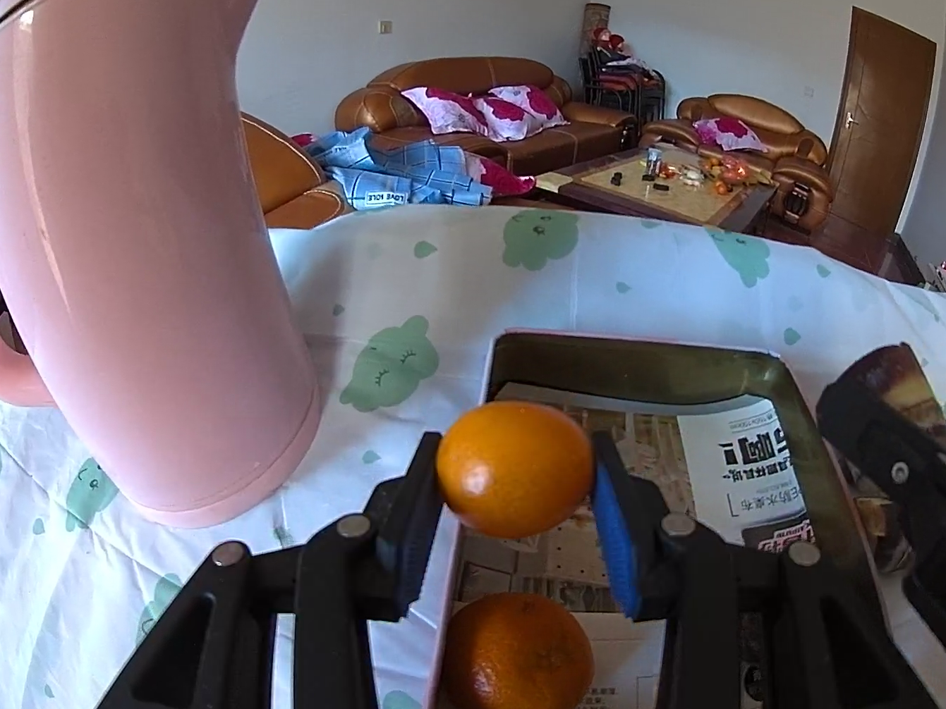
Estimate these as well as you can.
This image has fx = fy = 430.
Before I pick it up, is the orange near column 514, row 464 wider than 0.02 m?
yes
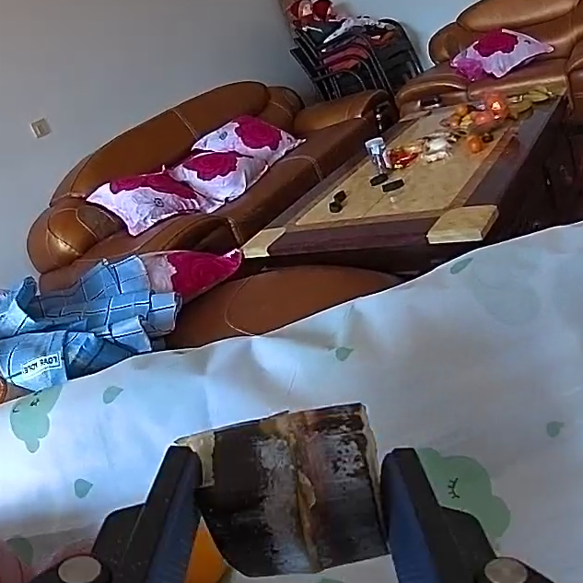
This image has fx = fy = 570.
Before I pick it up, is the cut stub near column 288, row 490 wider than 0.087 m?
no
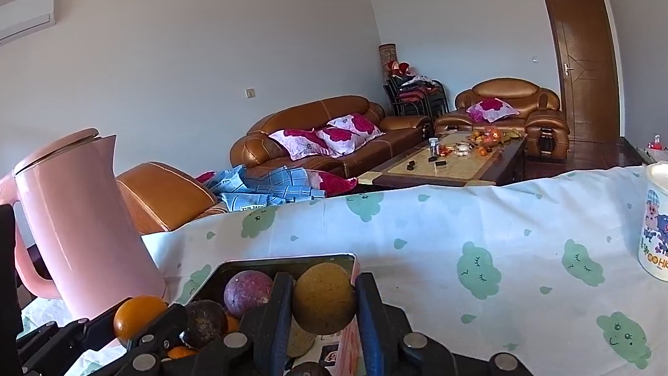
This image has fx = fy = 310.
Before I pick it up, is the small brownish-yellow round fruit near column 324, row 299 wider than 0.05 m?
no
